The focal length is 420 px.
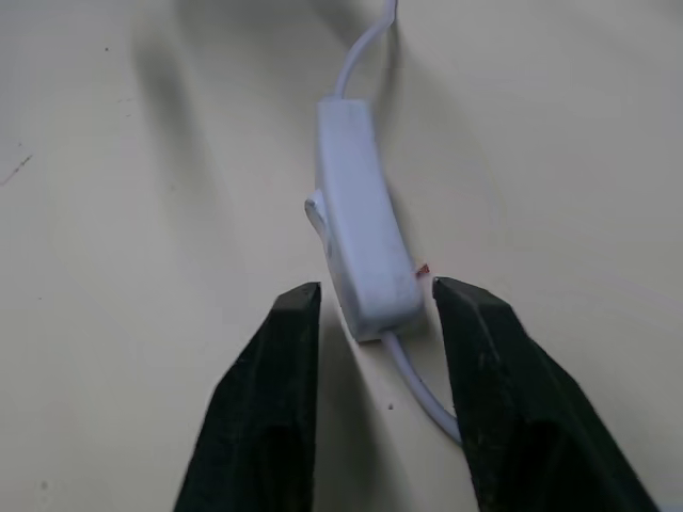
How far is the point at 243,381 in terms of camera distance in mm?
69

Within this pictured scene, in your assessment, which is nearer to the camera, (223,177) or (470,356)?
(470,356)

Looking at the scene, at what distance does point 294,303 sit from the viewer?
0.08 metres

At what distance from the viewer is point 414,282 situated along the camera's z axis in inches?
3.76

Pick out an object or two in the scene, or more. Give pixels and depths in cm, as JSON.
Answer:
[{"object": "small white switch", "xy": [359, 234], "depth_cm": 9.8}]

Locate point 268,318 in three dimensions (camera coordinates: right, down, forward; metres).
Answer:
(-0.013, 0.012, 0.078)

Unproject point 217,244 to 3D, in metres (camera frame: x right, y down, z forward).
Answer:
(-0.036, -0.003, 0.129)

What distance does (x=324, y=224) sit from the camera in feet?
0.34

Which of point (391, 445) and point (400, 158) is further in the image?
point (400, 158)

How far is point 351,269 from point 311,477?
0.139ft

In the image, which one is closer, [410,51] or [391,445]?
[391,445]

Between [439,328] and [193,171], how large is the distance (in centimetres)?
9.5

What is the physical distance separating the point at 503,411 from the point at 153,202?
0.12 metres

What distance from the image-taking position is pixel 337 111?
0.355ft

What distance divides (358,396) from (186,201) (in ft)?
0.27

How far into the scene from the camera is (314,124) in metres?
0.15

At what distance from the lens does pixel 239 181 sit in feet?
0.46

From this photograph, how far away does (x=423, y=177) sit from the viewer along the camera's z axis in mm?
135
